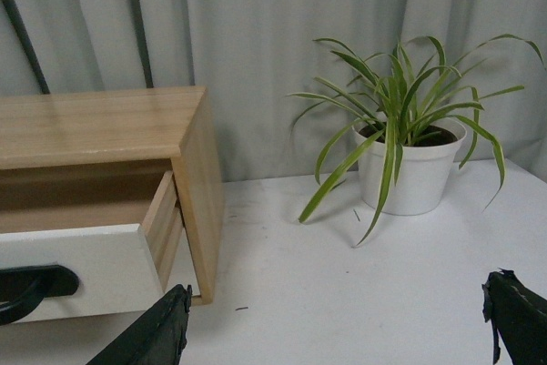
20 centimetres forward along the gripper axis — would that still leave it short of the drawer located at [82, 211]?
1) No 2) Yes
2

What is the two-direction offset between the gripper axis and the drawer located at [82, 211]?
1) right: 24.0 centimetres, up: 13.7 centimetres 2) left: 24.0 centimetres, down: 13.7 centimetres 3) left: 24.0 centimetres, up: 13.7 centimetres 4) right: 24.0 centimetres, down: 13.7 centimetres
2

